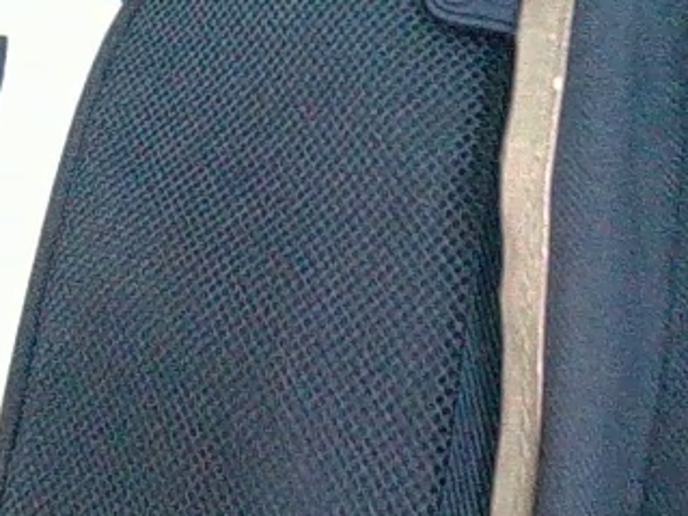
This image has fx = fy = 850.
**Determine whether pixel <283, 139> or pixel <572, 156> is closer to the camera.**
pixel <572, 156>

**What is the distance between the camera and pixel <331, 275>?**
14.9 cm

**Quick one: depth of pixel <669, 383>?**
12.8 cm

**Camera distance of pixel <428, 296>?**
14.0 cm

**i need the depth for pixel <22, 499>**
16.4 cm

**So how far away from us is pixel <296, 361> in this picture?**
14.5 cm

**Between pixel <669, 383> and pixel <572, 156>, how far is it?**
3.7 cm

